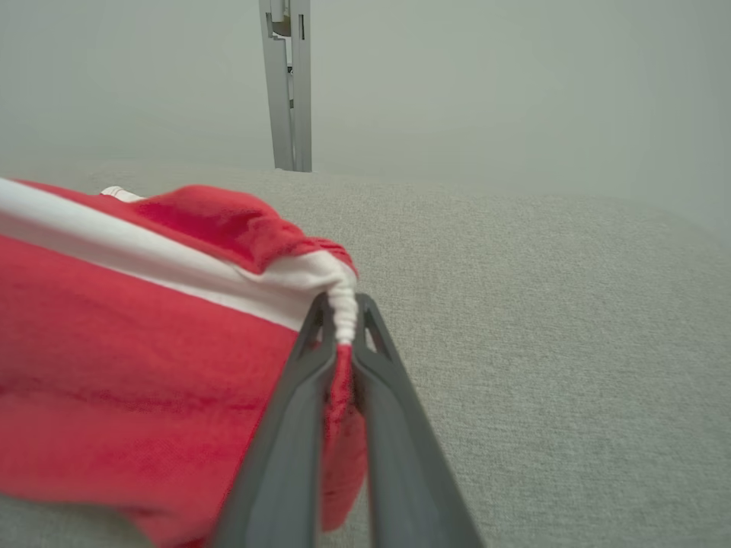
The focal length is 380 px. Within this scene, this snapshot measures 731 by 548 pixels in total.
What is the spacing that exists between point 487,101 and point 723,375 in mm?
548

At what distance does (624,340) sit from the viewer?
0.830 feet

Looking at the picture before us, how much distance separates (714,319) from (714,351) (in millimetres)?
39

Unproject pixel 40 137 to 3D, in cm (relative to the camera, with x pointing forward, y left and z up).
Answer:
(70.2, 67.1, 28.4)

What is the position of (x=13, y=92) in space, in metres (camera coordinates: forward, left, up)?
(0.647, 0.685, 0.356)

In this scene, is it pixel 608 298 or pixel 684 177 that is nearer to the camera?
pixel 608 298

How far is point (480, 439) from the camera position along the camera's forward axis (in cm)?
19.1

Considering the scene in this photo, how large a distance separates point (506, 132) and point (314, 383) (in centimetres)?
72.1

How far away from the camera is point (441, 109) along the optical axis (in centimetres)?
66.6

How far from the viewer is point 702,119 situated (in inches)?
26.15

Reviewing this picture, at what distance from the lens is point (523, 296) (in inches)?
10.85

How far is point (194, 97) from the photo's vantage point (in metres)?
0.657

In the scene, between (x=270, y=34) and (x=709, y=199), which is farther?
(x=709, y=199)

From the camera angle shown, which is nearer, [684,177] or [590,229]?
[590,229]

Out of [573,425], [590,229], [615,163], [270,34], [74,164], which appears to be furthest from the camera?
[615,163]

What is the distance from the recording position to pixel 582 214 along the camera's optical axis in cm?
39.8

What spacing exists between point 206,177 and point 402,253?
0.778ft

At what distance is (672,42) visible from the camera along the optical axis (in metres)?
0.597

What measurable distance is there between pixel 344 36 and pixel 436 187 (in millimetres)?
361

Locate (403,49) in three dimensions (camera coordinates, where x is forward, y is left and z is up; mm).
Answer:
(610, -62, 365)

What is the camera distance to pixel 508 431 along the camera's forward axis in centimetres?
19.6

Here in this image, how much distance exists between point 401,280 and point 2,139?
0.945 meters

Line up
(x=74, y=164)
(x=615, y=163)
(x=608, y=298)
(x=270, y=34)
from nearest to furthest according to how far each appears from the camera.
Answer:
(x=608, y=298) → (x=74, y=164) → (x=270, y=34) → (x=615, y=163)
